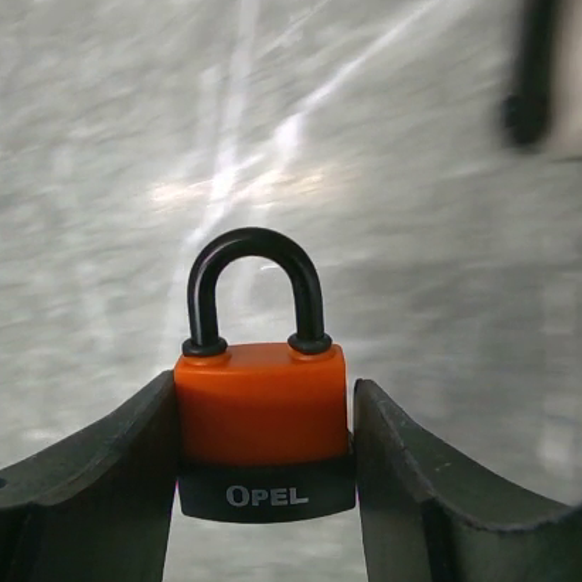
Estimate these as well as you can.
**Roughly how long would you say the golden oval fruit is?**
I can't spot any golden oval fruit.

